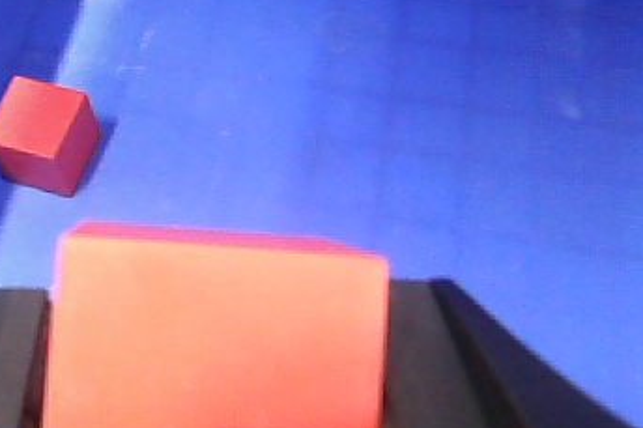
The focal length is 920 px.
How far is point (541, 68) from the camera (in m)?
0.438
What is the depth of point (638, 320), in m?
0.366
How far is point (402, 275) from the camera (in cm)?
38.3
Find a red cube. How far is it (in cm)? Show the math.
Pixel: (43, 133)
Opposite edges: (20, 182), (64, 87)
Apparent span = sqrt((64 - 20)^2 + (182 - 87)^2) = 105 px
Real span: about 4.7 cm
Distance = focal length * real span / apparent span = 920 * 4.7 / 105 = 41.2 cm
